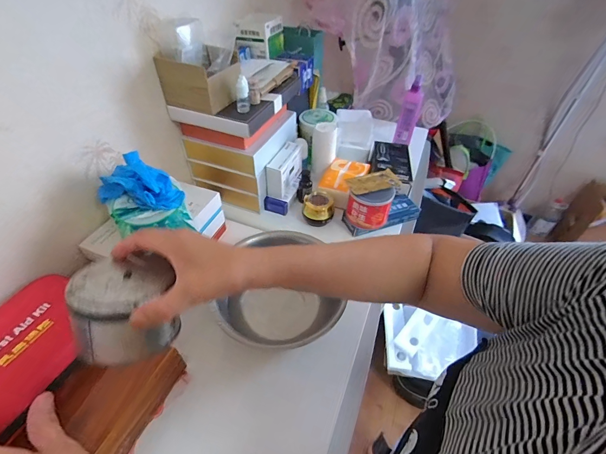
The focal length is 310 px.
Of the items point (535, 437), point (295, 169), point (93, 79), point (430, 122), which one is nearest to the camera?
point (535, 437)

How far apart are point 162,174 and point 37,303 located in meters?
0.226

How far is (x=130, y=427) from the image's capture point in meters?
0.380

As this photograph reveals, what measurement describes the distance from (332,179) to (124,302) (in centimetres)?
51.5

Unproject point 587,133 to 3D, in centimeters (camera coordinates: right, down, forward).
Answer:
(133.2, -43.7, 147.0)

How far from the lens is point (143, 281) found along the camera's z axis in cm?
29.7

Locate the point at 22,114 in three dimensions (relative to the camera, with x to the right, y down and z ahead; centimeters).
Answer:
(-32.8, -13.1, 36.7)

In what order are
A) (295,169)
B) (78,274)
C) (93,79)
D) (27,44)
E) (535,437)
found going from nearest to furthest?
(535,437) → (78,274) → (27,44) → (93,79) → (295,169)

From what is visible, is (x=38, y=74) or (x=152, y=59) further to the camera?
(x=152, y=59)

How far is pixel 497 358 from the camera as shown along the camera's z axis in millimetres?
289

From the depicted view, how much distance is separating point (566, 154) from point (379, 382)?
1.438 meters

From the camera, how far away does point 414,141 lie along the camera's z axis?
1.012m

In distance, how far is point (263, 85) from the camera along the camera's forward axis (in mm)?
591

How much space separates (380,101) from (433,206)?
20.75 inches

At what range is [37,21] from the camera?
1.184ft

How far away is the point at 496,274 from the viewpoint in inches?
12.15

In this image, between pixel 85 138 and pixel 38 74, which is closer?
pixel 38 74

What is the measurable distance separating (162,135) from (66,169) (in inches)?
7.47

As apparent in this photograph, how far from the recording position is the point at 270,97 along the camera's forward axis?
0.605 m

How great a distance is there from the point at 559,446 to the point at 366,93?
0.860 m

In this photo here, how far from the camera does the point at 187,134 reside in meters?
0.624

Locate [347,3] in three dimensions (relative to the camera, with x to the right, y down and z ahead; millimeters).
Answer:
(110, -555, 781)
